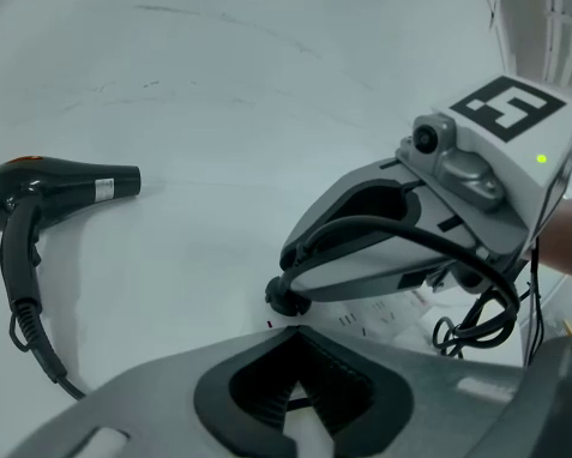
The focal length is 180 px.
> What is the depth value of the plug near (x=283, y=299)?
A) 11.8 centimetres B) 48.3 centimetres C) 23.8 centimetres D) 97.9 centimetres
A)
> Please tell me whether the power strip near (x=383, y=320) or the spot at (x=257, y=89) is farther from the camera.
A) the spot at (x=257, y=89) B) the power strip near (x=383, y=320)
A)
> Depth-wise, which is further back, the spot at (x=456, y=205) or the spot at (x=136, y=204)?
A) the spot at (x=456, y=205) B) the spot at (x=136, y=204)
B)
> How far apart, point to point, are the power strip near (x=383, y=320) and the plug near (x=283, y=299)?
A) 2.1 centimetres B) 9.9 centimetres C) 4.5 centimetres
B)
